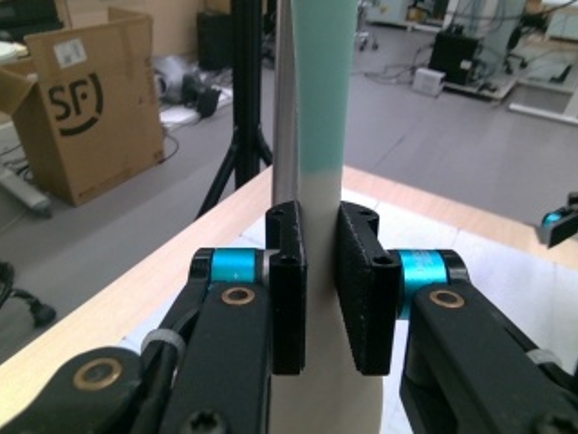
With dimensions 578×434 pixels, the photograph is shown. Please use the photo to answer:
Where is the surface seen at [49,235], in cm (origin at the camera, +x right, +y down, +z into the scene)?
(-91.5, 7.2, 146.9)

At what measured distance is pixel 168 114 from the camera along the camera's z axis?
2354 mm

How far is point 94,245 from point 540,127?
9.211 ft

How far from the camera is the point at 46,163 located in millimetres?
1559

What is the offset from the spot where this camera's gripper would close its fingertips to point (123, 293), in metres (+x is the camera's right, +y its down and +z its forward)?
(-0.199, 0.082, 0.336)

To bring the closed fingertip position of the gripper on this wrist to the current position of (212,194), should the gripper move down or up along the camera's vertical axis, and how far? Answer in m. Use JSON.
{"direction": "up", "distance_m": 0.096}

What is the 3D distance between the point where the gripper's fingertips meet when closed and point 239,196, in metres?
0.528

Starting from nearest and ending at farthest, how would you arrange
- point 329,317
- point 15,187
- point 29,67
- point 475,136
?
point 329,317
point 29,67
point 15,187
point 475,136

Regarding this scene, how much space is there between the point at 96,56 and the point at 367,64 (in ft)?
9.145

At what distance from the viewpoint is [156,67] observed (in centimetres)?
236.7

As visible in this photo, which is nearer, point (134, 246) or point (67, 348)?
point (67, 348)

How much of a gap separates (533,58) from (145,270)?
4.620 metres

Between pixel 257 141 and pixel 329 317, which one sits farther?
pixel 257 141

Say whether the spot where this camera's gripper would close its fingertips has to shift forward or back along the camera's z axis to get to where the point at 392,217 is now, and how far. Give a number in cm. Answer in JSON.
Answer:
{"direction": "forward", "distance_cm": 48.4}

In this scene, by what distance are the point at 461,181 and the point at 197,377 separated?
84.78 inches

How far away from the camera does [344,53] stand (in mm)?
80

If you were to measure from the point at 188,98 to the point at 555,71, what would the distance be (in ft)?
11.135

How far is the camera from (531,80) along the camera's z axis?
3.493m

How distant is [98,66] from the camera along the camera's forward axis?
4.831 feet

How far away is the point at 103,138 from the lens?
1.616 metres

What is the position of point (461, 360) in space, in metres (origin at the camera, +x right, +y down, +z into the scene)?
(0.024, 0.020, 0.055)

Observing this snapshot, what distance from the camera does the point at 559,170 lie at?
85.25 inches

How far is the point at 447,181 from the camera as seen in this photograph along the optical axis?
199.5cm

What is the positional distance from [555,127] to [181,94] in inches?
98.43

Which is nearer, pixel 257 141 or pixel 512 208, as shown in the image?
pixel 257 141

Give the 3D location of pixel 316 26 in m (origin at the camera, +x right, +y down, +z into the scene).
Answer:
(0.006, -0.038, 0.078)

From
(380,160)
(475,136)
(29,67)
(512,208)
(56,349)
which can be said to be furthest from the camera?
(475,136)
